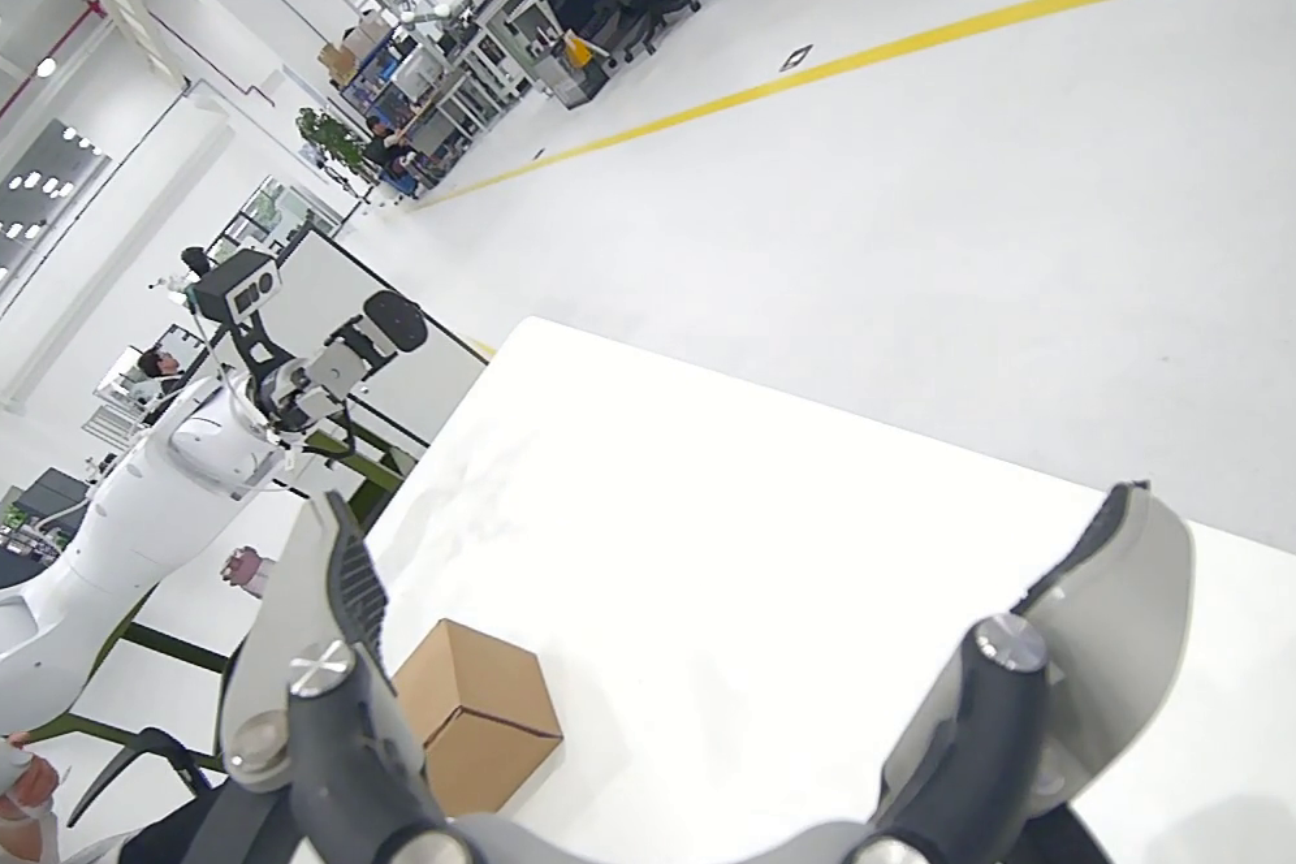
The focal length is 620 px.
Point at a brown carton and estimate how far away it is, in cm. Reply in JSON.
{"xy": [478, 708], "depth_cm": 36.1}
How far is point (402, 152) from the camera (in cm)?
477.8
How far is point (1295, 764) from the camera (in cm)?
17.9
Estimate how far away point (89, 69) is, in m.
5.146
